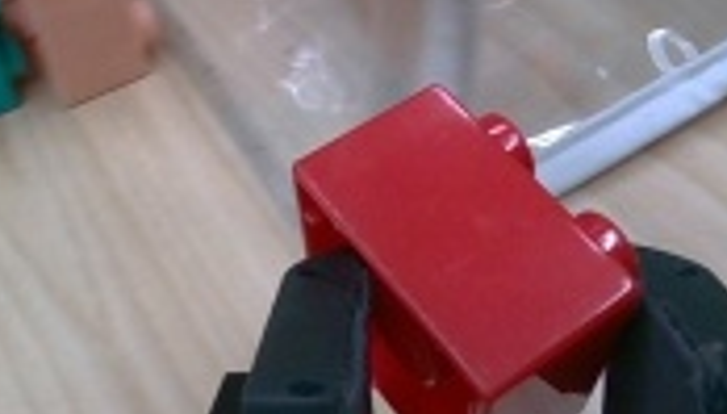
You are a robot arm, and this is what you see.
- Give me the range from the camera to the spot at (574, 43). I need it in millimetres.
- Roughly 208 millimetres.
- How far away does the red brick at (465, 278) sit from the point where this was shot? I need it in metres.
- Roughly 0.084 metres.
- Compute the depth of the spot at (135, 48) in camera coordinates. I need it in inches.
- Roughly 7.8 inches.
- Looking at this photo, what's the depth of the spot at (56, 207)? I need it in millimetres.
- Roughly 182 millimetres.
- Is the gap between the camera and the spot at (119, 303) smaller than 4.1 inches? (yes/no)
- No.
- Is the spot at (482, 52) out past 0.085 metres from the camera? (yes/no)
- Yes.
